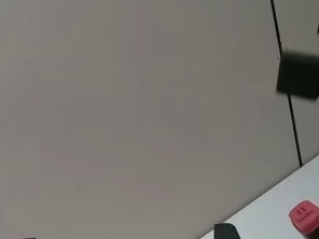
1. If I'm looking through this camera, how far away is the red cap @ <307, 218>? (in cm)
20.0cm
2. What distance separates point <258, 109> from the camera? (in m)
0.480m
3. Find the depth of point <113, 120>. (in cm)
37.5cm
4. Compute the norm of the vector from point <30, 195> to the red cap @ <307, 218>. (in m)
0.222m
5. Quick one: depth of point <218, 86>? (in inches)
17.3in
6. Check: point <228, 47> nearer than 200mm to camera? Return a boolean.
false
